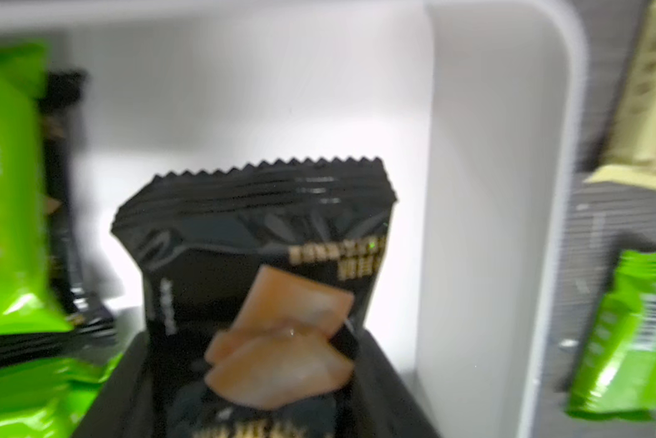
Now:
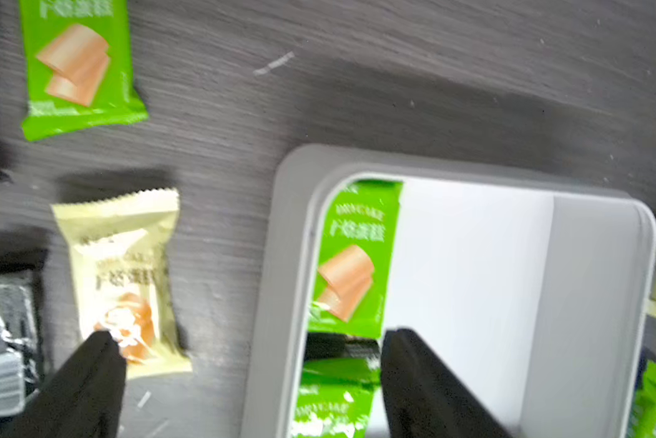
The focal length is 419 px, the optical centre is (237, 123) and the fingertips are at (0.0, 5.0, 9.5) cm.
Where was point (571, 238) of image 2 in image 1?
[461, 84]
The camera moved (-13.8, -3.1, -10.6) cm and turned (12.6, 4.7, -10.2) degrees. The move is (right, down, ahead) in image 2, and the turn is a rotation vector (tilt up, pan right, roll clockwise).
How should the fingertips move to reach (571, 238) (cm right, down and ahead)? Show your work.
In image 1: (461, 84)
Lens distortion: small
Without the rotation = (461, 84) rotated by (-12.6, -4.7, 10.2) degrees = (416, 212)
Parallax in x = 416 − 571 = -155 px
Pixels from centre = 416 − 237 = 179 px
Depth = (focal length × move right − pixels from centre × move ahead) / parallax = (419 × (-13.8) − 179 × (-10.6)) / (-155) = (-5782.2 − (-1897.4)) / (-155) = -3884.8 / (-155) = 25.1 cm
Right of the camera ≈ 20.1 cm
Down from the camera ≈ 6.5 cm
From the fingertips = (right, down, depth) − fingertips = (20.1, 6.5, 25.1) − (0.0, 5.0, 9.5) = (20.1, 1.5, 15.6) cm
Would the fingertips close on that exact spot? no
